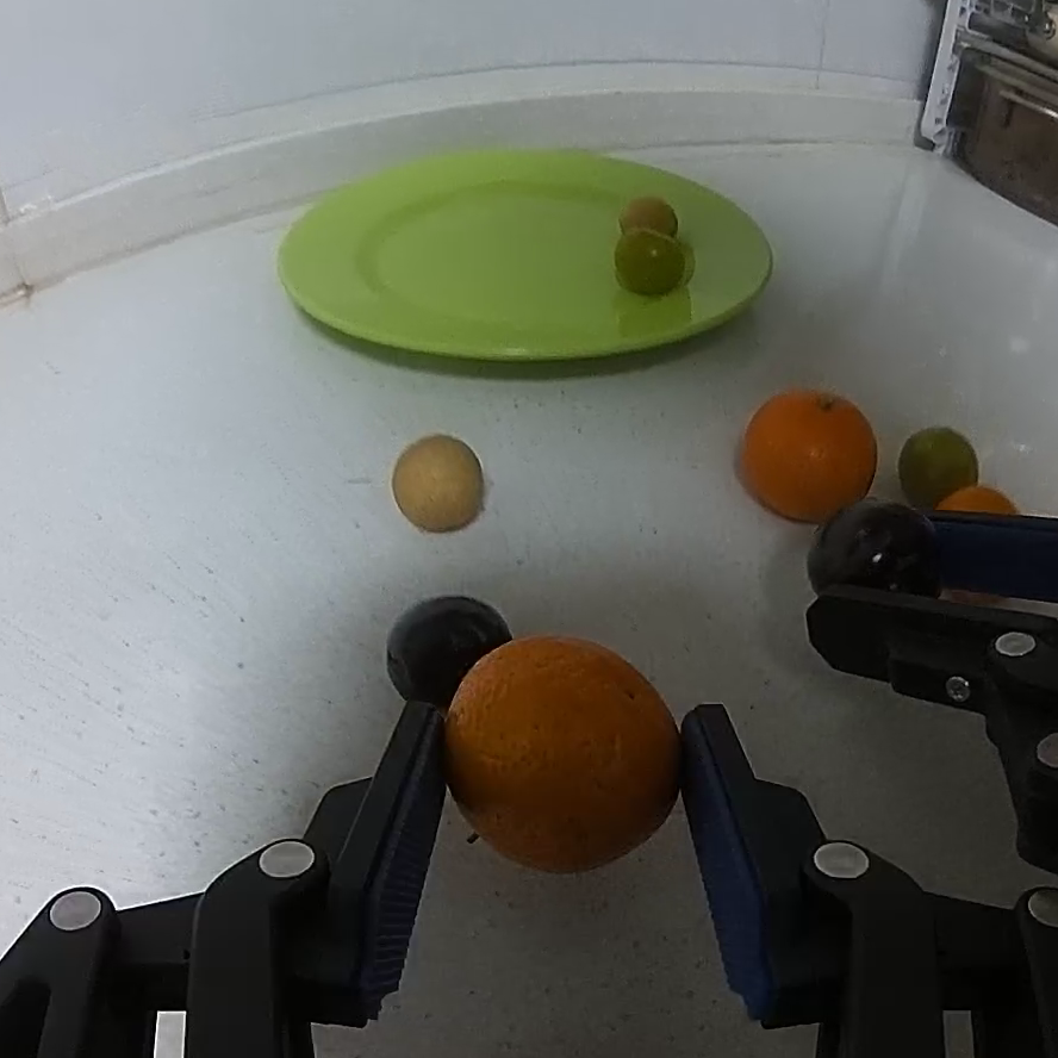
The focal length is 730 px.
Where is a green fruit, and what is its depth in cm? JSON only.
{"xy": [938, 462], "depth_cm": 20.0}
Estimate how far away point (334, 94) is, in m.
0.35
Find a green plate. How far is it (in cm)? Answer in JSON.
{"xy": [454, 253], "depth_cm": 31.3}
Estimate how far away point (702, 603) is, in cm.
18.9
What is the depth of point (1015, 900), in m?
0.13
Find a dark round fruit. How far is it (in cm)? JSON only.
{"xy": [435, 645], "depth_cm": 15.3}
